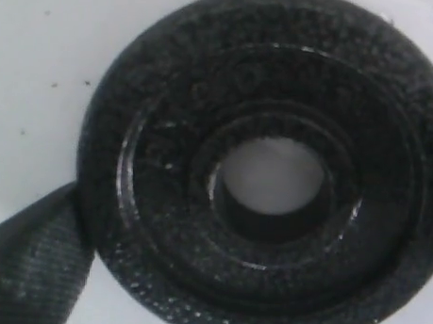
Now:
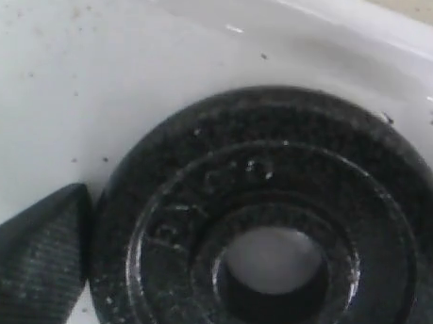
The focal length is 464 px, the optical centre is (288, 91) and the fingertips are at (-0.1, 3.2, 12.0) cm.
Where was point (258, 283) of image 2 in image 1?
[258, 203]
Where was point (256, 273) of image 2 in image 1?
[255, 194]
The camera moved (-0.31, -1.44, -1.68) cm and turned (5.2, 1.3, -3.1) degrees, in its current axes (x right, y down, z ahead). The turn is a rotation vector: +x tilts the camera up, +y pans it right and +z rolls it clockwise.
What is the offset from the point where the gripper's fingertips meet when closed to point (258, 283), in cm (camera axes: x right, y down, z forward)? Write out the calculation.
Same point in image 1: (258, 203)
Lens distortion: small
With the camera's turn undone = (258, 203) rotated by (-5.2, -1.3, 3.1) degrees = (239, 247)
Shift in y = 247 - 283 = -36 px
Pixels from centre = 247 - 91 = 156 px
Depth = (focal length · move down - pixels from centre · move ahead) / shift = (464 · (-1.44) - 156 · (-1.68)) / (-36) = (-668.16 - (-262.08)) / (-36) = -406.08 / (-36) = 11.3 cm
Right of the camera = (x - centre x) · depth / focal length = (258 - 288) · 11.3 / 464 = -0.7 cm
Down from the camera = (y - centre y) · depth / focal length = (283 - 91) · 11.3 / 464 = 4.7 cm
Offset = (right, down, depth) - fingertips = (-0.7, 4.7, 11.3) - (-0.1, 3.2, 12.0) = (-0.6, 1.5, -0.7) cm
Between the fingers? maybe
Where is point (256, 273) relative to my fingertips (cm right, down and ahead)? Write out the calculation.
Same point in image 1: (255, 194)
Lens distortion: small
With the camera's turn undone = (255, 194) rotated by (-5.2, -1.3, 3.1) degrees = (237, 237)
Shift in y = 237 - 273 = -36 px
Pixels from centre = 237 - 91 = 146 px
Depth = (focal length · move down - pixels from centre · move ahead) / shift = (464 · (-1.44) - 146 · (-1.68)) / (-36) = (-668.16 - (-245.28)) / (-36) = -422.88 / (-36) = 11.7 cm
Right of the camera = (x - centre x) · depth / focal length = (256 - 288) · 11.7 / 464 = -0.8 cm
Down from the camera = (y - centre y) · depth / focal length = (273 - 91) · 11.7 / 464 = 4.6 cm
Offset = (right, down, depth) - fingertips = (-0.8, 4.6, 11.7) - (-0.1, 3.2, 12.0) = (-0.7, 1.4, -0.3) cm
Between the fingers? maybe
